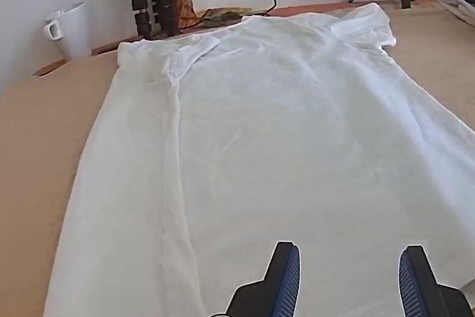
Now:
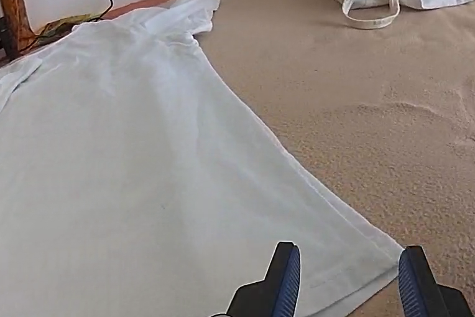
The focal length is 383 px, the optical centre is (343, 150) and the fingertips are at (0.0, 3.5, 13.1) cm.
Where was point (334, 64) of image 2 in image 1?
out of view
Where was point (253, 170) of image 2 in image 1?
[472, 159]
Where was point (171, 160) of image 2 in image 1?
[406, 146]
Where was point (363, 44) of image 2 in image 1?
out of view
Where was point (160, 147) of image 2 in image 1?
[389, 131]
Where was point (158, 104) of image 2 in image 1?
[374, 97]
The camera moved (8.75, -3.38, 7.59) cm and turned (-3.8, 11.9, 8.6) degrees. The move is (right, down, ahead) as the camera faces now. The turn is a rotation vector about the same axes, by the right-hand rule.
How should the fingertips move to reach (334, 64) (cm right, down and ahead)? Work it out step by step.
In image 1: out of view, so can't triangulate
Depth: about 32.2 cm
Right of the camera: about -0.7 cm
Down from the camera: about -7.4 cm
From the fingertips = (right, down, depth) - fingertips = (-0.7, -7.4, 32.2) - (0.0, 3.5, 13.1) = (-0.7, -10.9, 19.1) cm
Between the fingers? no
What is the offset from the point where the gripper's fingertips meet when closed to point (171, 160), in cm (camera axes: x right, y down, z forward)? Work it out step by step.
In image 1: (406, 146)
Lens distortion: too large to triangulate
Depth: about 21.3 cm
Right of the camera: about -10.3 cm
Down from the camera: about 0.6 cm
From the fingertips = (right, down, depth) - fingertips = (-10.3, 0.6, 21.3) - (0.0, 3.5, 13.1) = (-10.3, -2.9, 8.2) cm
Between the fingers? no
